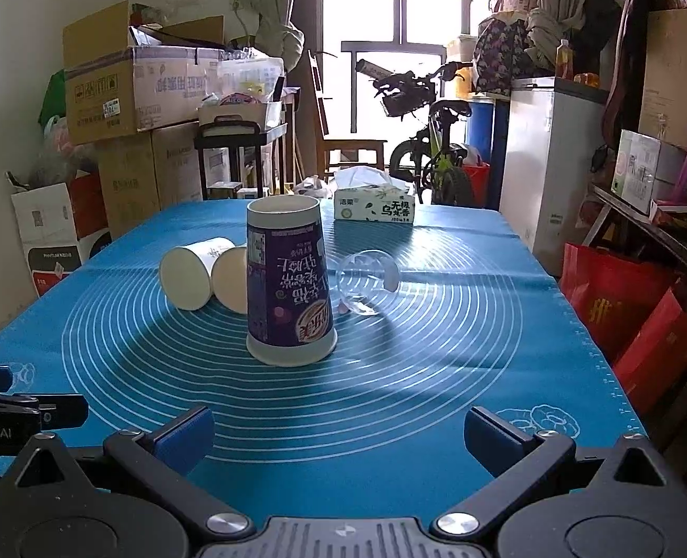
line length the point at column 617, row 121 to the point at column 442, row 155 (mm): 638
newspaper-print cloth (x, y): newspaper-print cloth not visible
estimated depth of the tumbler located at column 366, row 282 (mm): 435
measured depth of the point at column 601, row 321 (mm): 969
distance between the point at column 187, row 390 and the blue mat located at column 399, row 382 (mm): 166
